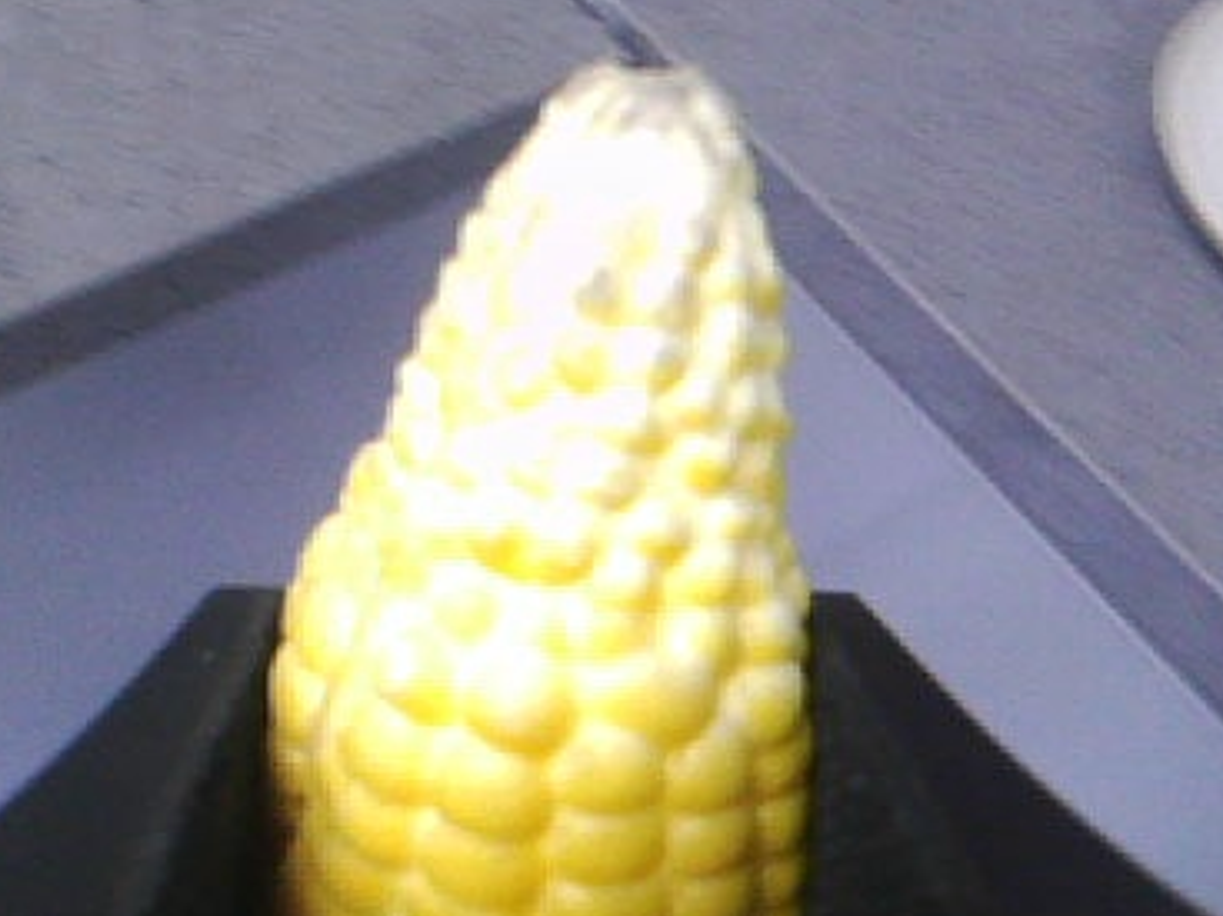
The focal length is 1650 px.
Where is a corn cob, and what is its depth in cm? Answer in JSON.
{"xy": [544, 687], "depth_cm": 9.5}
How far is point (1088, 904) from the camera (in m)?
0.080
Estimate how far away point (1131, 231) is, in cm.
57.9
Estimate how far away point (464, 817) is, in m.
0.095
